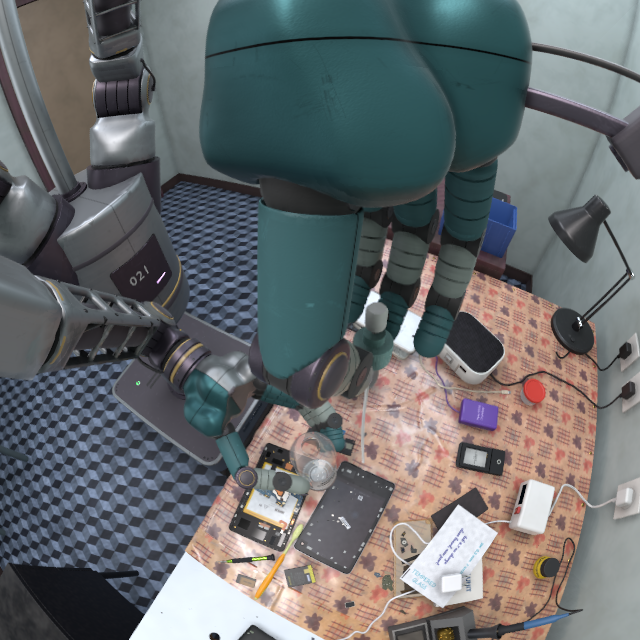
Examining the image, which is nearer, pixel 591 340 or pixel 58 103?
pixel 591 340

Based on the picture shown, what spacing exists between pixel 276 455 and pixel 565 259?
1.62m

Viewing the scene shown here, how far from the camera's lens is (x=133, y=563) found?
102.7 cm

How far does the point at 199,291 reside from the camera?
1961mm

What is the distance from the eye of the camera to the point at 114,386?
4.153 feet

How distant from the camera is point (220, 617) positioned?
44.0 centimetres

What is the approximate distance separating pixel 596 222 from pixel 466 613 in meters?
0.81

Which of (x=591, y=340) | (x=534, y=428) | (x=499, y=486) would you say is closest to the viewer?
(x=499, y=486)

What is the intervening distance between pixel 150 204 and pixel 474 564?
3.390ft

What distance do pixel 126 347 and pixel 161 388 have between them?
93.6cm

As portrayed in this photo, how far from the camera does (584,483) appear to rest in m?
0.55

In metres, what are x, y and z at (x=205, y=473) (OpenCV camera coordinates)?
(-0.513, 0.688, 1.314)

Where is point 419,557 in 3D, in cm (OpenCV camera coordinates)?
(19.0, 45.4, 50.0)

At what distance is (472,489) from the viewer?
23.11 inches

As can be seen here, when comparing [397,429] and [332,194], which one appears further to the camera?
[397,429]

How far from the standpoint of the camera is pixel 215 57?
2.53 inches

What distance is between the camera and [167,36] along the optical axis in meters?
1.64

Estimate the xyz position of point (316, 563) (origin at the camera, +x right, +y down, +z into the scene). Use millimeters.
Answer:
(-7, 469, 518)

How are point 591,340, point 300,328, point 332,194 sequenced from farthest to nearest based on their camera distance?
1. point 591,340
2. point 300,328
3. point 332,194

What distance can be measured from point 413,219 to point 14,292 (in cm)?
28.9

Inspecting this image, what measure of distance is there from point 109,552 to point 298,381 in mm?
1688

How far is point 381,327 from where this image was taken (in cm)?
21.8

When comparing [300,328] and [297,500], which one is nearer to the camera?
[300,328]
